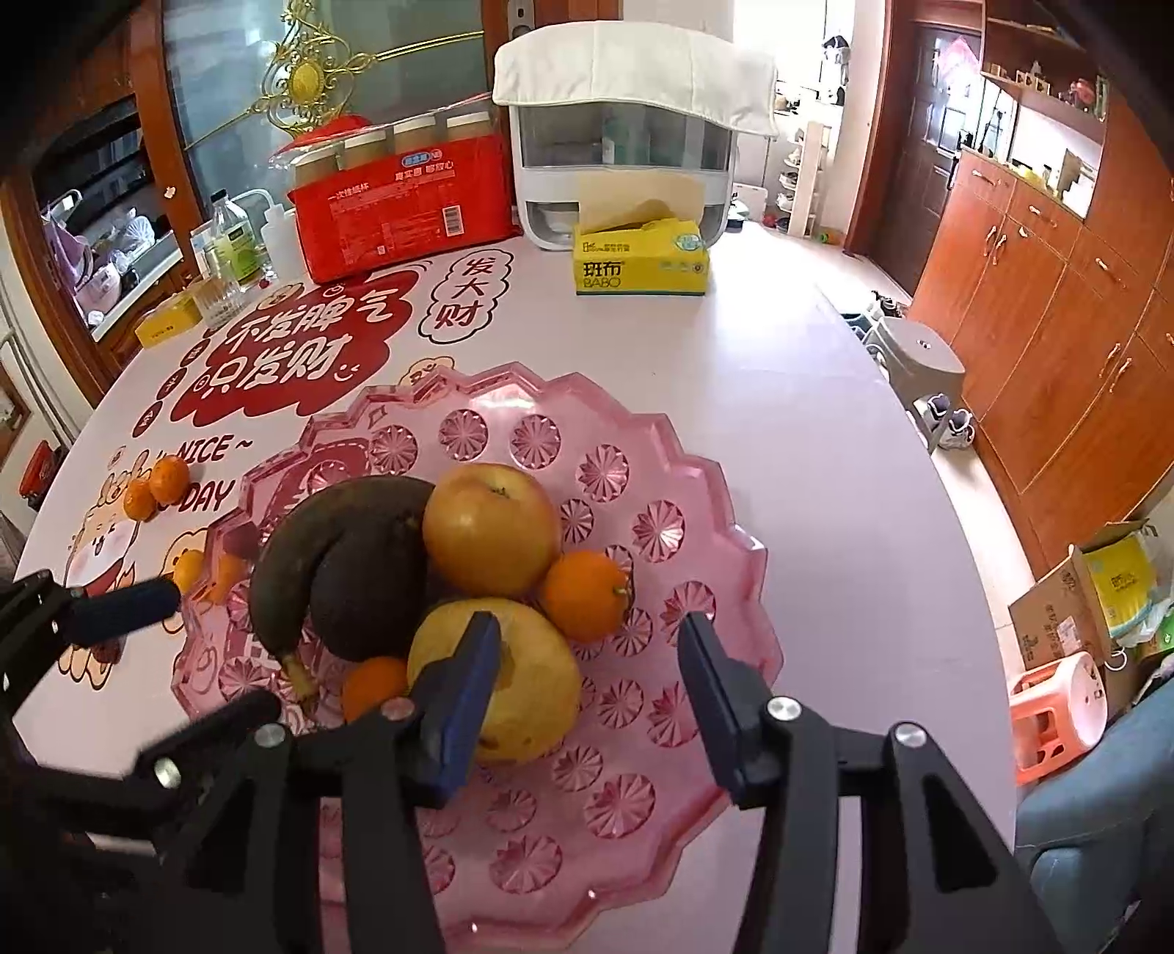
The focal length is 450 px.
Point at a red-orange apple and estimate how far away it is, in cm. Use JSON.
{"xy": [491, 521], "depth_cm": 18.3}
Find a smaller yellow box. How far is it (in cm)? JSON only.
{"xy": [662, 256], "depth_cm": 37.9}
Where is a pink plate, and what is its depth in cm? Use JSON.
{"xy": [585, 829], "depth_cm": 13.5}
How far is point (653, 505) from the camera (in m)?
0.212
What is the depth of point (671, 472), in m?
0.207
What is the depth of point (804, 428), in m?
0.308
